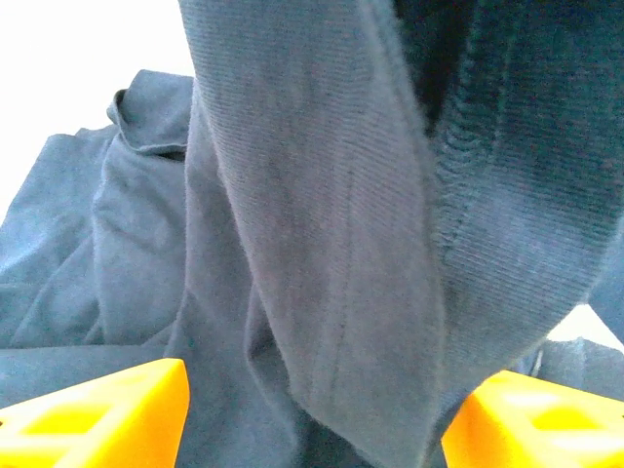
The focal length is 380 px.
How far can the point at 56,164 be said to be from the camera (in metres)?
0.290

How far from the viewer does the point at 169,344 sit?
17.8cm

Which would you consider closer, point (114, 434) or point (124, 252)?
point (114, 434)

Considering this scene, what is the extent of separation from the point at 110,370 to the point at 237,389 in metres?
0.062

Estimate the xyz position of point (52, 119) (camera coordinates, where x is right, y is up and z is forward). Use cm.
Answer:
(-23.4, 10.7, 34.8)

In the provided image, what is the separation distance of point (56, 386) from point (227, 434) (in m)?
0.080

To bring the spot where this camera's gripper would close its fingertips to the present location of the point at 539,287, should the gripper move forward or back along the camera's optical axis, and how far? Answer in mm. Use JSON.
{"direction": "back", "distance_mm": 43}

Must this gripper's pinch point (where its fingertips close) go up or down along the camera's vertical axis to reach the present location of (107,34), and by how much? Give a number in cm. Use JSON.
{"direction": "up", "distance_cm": 24.7}

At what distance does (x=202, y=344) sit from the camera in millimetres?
172

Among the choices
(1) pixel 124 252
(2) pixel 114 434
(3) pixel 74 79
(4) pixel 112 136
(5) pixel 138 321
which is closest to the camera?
(2) pixel 114 434

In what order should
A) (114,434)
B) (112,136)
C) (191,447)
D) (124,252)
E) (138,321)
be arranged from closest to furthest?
1. (114,434)
2. (191,447)
3. (138,321)
4. (124,252)
5. (112,136)

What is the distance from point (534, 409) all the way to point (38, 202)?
0.316m

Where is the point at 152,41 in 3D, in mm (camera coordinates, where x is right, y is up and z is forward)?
(-152, 192, 375)

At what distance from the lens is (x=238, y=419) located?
0.527ft

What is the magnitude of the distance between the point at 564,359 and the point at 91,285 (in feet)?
0.783

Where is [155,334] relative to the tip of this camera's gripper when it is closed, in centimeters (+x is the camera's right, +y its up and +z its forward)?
(-7.8, -1.6, 10.2)

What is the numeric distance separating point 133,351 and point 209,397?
0.156ft

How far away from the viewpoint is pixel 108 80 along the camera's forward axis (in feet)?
1.179

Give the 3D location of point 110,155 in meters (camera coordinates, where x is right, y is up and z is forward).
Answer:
(-0.137, 0.056, 0.265)

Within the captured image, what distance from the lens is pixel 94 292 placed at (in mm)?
217

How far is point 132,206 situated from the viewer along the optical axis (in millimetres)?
243

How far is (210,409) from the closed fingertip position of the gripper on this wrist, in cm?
9.2

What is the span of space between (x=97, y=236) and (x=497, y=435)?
0.236 m

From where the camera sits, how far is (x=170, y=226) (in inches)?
9.13

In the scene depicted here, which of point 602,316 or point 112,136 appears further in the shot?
point 112,136

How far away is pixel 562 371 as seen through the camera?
0.495 feet
